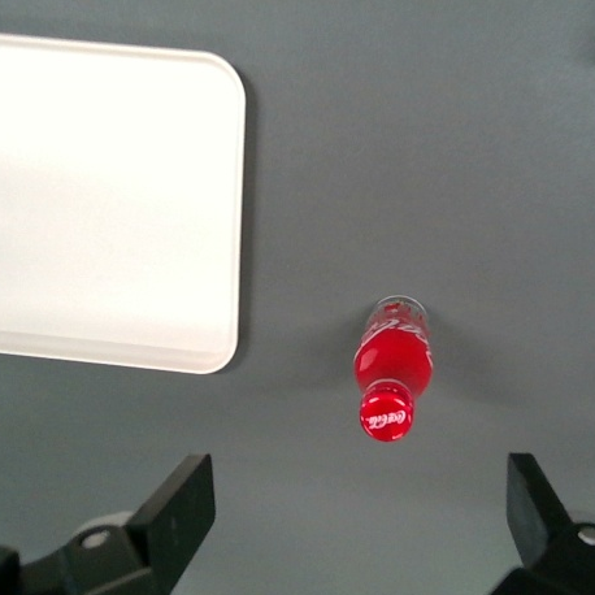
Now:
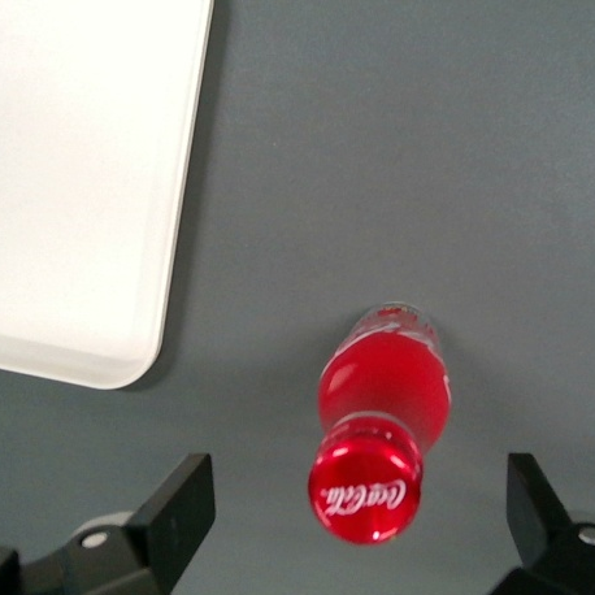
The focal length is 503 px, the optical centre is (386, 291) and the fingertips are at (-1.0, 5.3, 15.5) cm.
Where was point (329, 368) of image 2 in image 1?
[359, 353]
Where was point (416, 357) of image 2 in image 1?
[411, 343]
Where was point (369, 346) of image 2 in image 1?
[382, 338]
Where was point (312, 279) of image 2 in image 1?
[337, 285]
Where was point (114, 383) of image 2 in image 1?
[208, 369]
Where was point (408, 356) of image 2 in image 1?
[406, 343]
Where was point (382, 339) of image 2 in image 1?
[389, 333]
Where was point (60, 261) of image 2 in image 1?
[161, 290]
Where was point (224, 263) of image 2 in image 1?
[274, 279]
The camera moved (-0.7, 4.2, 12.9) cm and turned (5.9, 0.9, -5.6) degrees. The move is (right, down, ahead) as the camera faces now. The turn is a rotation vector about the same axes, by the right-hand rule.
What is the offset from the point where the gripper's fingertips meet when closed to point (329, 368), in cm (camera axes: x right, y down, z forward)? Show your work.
Same point in image 1: (359, 353)
Lens distortion: small
With the camera's turn undone = (359, 353) rotated by (-5.9, -0.9, 5.6) degrees = (342, 403)
Parallax in y = 403 - 368 = 35 px
Pixels from centre = 403 - 291 = 112 px
Depth = (focal length * move down - pixels from centre * move ahead) / parallax = (503 * 4.2 - 112 * 12.9) / 35 = (2112.6 - 1444.8) / 35 = 667.8 / 35 = 19.1 cm
Right of the camera = (x - centre x) * depth / focal length = (329 - 386) * 19.1 / 503 = -2.2 cm
Down from the camera = (y - centre y) * depth / focal length = (368 - 291) * 19.1 / 503 = 2.9 cm
Offset = (right, down, depth) - fingertips = (-2.2, 2.9, 19.1) - (-1.0, 5.3, 15.5) = (-1.2, -2.4, 3.6) cm
Between the fingers? no
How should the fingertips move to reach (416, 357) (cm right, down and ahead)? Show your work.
Same point in image 1: (411, 343)
Lens distortion: small
With the camera's turn undone = (411, 343) rotated by (-5.9, -0.9, 5.6) degrees = (396, 398)
Parallax in y = 398 - 357 = 41 px
Pixels from centre = 398 - 291 = 107 px
Depth = (focal length * move down - pixels from centre * move ahead) / parallax = (503 * 4.2 - 107 * 12.9) / 41 = (2112.6 - 1380.3) / 41 = 732.3 / 41 = 17.9 cm
Right of the camera = (x - centre x) * depth / focal length = (416 - 386) * 17.9 / 503 = 1.1 cm
Down from the camera = (y - centre y) * depth / focal length = (357 - 291) * 17.9 / 503 = 2.3 cm
Offset = (right, down, depth) - fingertips = (1.1, 2.3, 17.9) - (-1.0, 5.3, 15.5) = (2.1, -3.0, 2.4) cm
Between the fingers? no
